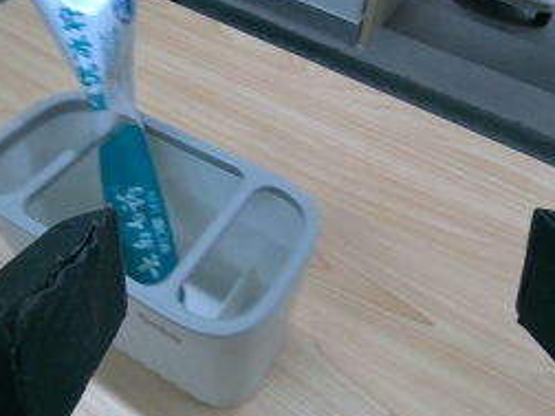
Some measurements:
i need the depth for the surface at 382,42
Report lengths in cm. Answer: Roughly 150.5 centimeters from the viewpoint.
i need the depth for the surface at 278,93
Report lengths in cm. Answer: Roughly 41.8 centimeters from the viewpoint.
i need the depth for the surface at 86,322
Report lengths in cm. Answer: Roughly 7.9 centimeters from the viewpoint.
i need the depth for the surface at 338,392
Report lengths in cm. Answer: Roughly 26.7 centimeters from the viewpoint.
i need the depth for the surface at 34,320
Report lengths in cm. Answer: Roughly 6.3 centimeters from the viewpoint.
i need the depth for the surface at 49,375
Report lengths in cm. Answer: Roughly 6.8 centimeters from the viewpoint.
